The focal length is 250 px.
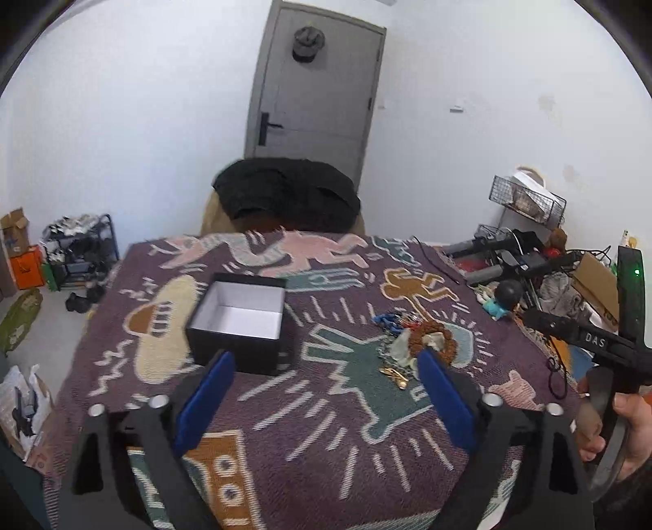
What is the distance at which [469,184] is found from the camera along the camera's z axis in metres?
0.941

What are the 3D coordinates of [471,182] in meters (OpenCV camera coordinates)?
(0.652, -0.437, 0.927)

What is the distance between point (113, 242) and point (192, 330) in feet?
6.026

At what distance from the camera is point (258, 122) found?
1.374 m

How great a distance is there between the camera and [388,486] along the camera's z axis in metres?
0.168

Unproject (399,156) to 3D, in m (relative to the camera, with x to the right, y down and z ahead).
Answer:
(0.455, -0.764, 1.378)

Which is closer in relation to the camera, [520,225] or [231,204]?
[231,204]

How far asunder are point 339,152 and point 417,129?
0.657 metres

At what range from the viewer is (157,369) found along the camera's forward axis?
23.3 cm

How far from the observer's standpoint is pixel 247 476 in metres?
0.161

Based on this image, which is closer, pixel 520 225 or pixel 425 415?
pixel 425 415

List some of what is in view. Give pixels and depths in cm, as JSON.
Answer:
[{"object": "open black box", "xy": [241, 321], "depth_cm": 33.1}]

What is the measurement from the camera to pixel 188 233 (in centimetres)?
160.6

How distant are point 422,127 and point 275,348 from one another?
142.1cm

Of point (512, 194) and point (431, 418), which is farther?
point (512, 194)

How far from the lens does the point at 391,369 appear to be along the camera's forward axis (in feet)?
0.964

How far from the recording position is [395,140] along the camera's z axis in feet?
4.564

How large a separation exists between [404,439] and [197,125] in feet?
5.868
